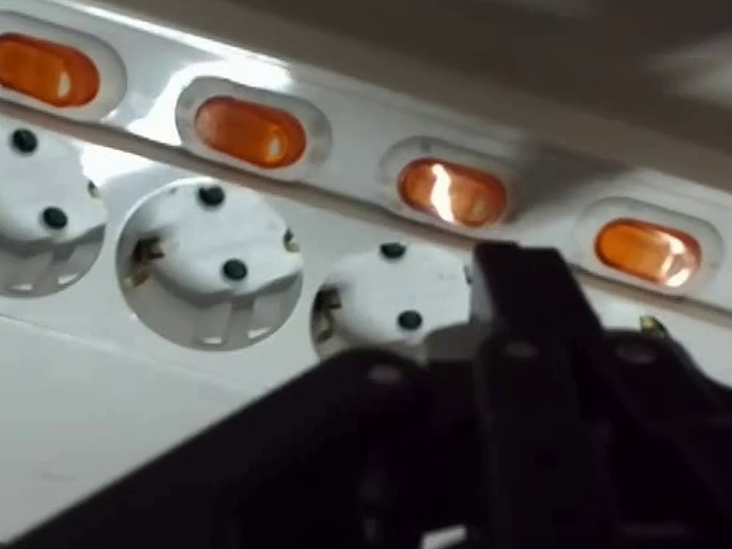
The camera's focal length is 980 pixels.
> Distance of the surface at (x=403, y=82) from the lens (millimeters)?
196 millimeters
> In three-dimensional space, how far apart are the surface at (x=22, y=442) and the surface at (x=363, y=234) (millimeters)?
133 millimeters
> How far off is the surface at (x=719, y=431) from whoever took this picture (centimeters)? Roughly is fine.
11 centimeters
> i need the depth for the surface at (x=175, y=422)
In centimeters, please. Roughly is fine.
27 centimeters
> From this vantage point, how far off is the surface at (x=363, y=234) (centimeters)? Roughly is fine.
20 centimeters
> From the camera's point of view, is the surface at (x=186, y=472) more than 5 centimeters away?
yep
